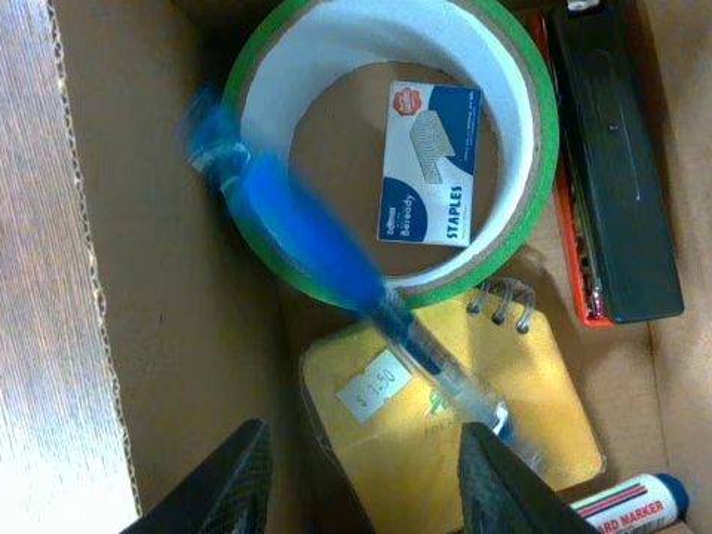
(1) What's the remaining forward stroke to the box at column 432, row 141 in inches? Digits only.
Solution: 3.5
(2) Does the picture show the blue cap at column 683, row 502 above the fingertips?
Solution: no
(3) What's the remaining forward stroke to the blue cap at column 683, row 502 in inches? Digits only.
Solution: 1.6
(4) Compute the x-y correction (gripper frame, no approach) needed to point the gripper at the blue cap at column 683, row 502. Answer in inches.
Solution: right: 4.2 / down: 2.7
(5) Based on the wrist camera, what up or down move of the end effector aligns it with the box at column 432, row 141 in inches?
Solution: up: 1.7
